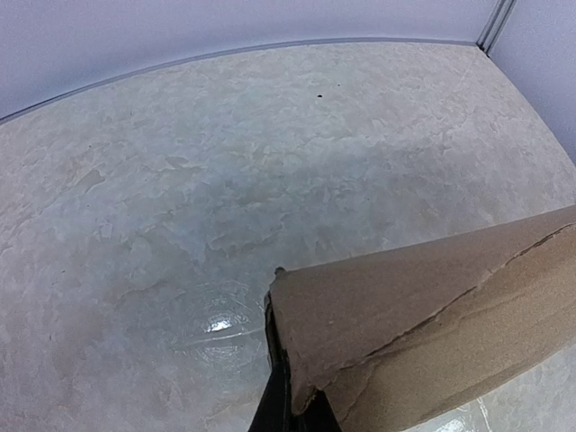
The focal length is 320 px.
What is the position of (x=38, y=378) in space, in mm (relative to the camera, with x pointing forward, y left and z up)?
(223, 255, -165)

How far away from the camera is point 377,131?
1.303 feet

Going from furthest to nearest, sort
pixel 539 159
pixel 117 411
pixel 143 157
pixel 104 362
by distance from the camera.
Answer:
pixel 539 159
pixel 143 157
pixel 104 362
pixel 117 411

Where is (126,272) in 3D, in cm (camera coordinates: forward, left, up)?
(28.7, 16.3, -5.6)

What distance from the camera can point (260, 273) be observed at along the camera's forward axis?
29.9 centimetres

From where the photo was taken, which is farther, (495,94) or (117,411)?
(495,94)

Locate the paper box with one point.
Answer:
(432, 306)

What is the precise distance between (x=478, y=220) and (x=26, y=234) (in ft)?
1.819

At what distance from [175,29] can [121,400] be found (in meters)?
0.503

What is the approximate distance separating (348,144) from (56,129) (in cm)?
42.0

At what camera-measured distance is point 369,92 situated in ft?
1.428

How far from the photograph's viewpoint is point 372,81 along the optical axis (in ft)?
1.473

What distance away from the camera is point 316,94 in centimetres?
42.2

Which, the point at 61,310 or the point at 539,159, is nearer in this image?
the point at 61,310

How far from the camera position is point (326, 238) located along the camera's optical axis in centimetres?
32.1

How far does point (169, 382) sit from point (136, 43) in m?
0.478

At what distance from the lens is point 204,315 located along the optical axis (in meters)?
0.276

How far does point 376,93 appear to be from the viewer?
1.431 feet
